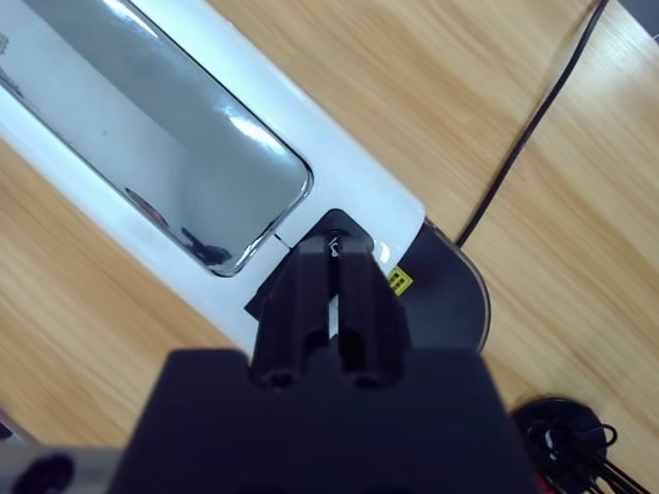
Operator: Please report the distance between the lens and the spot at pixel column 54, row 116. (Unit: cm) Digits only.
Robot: 12.1
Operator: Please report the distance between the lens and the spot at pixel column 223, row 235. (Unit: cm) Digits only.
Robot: 12.3
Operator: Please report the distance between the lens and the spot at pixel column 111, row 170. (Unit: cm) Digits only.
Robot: 12.2
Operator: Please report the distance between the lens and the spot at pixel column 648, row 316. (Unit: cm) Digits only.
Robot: 34.8
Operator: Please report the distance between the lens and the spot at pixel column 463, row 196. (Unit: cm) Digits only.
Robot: 34.2
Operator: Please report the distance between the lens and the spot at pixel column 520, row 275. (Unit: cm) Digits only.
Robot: 34.5
